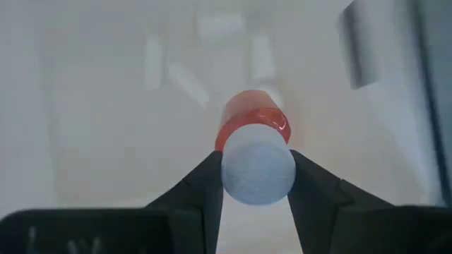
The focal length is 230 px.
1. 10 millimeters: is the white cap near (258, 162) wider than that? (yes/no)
Yes
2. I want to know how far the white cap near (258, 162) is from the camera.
Around 0.088 meters
